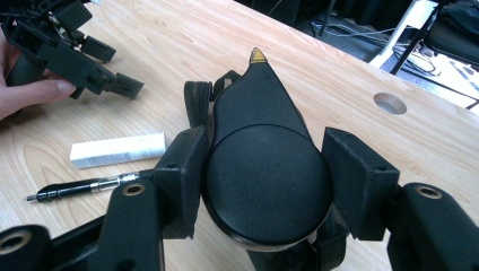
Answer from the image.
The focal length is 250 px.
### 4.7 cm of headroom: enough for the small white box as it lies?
yes

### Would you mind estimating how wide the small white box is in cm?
2.3 cm

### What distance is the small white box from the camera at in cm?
23.8 cm

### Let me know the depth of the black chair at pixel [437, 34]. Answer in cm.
101.6 cm

